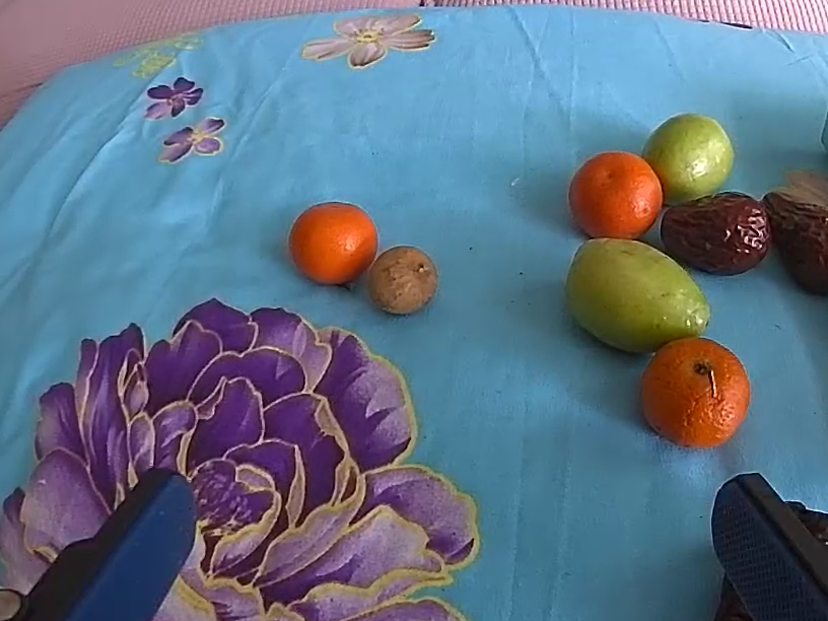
will need to grip the small brown fruit seen at <401, 278>, how wide is it
[1] 1.7 in [2] 0.4 in [3] 0.6 in [4] 1.0 in
=> [4] 1.0 in
The small brown fruit seen at <401, 278> — depth?
[1] 1.6 in [2] 9.0 in [3] 2.9 in [4] 5.1 in
=> [2] 9.0 in
